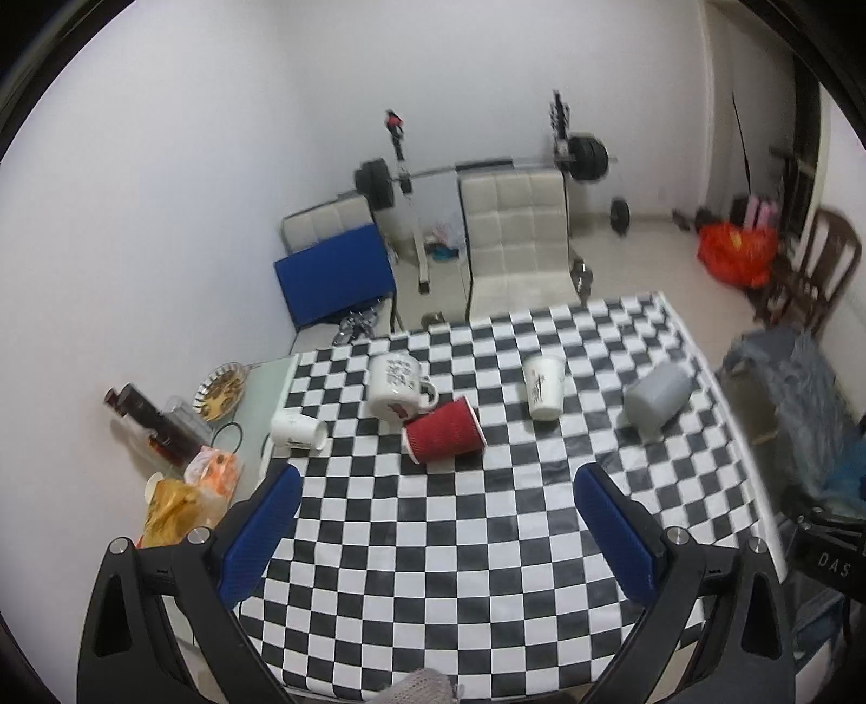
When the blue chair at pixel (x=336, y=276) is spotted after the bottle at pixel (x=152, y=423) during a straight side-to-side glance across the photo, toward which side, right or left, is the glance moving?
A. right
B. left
A.
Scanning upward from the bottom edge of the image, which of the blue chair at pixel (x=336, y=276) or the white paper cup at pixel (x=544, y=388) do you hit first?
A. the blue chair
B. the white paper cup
B.
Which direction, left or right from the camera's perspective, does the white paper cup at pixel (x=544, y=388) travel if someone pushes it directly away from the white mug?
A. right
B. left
A.
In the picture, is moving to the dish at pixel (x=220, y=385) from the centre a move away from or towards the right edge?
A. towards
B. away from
B.
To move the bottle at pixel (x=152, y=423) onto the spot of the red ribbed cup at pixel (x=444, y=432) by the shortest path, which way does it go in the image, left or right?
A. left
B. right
B.
